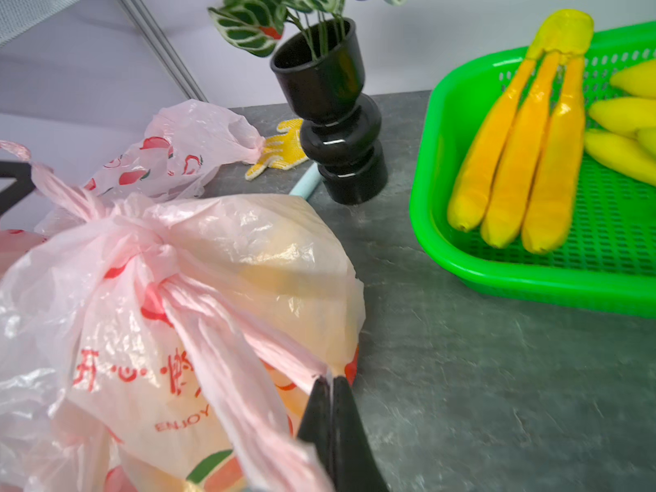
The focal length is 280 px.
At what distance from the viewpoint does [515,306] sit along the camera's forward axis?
0.834 ft

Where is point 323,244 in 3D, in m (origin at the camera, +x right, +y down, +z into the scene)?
(-0.003, -0.001, 0.198)

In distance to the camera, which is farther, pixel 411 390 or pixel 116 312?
pixel 411 390

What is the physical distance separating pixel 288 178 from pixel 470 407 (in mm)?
381

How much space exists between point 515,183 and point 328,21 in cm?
23.1

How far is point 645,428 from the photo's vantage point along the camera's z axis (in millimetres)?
190

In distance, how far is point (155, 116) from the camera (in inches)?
23.76

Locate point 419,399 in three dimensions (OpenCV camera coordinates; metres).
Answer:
(0.079, 0.123, 0.241)

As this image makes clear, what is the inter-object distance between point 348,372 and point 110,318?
0.16m

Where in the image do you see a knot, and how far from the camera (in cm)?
[159,261], 12.8 cm

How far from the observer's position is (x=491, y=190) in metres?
0.27

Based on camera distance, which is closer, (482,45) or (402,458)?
(402,458)

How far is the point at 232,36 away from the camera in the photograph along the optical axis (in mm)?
220

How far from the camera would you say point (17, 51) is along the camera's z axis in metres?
0.47

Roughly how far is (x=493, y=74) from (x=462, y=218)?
0.592 feet

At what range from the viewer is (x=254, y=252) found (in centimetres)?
18.4

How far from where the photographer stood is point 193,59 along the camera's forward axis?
65.3 centimetres

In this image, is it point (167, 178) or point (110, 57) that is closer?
point (167, 178)
